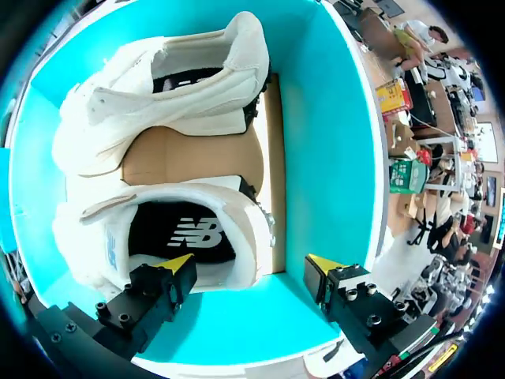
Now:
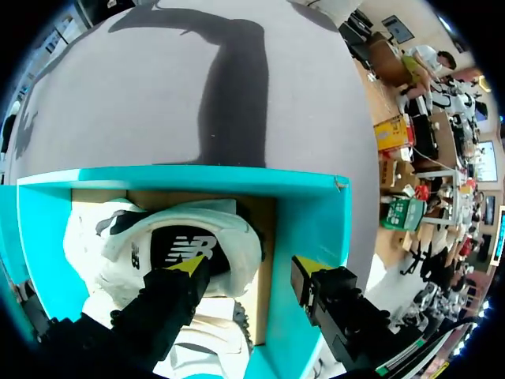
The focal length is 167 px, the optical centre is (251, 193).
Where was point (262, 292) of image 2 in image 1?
[275, 174]
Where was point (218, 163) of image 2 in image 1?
hidden
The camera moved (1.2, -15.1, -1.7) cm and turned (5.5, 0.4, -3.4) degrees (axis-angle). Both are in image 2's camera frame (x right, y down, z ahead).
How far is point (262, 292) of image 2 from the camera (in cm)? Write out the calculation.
Match in image 1: (275, 174)
Lens distortion: too large to triangulate
Depth ≈ 22.0 cm
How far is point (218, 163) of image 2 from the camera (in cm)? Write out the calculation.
Match in image 1: hidden, so can't triangulate
Depth ≈ 21.8 cm
